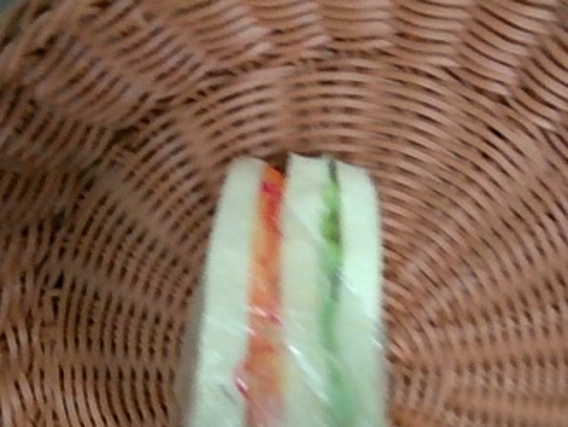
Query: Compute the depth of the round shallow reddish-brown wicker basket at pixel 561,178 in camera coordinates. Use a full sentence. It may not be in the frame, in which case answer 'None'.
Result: From where the picture was taken, the round shallow reddish-brown wicker basket at pixel 561,178 is about 231 mm away.
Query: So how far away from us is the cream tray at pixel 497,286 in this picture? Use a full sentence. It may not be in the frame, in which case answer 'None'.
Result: None
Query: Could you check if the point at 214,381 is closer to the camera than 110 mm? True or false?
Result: False.
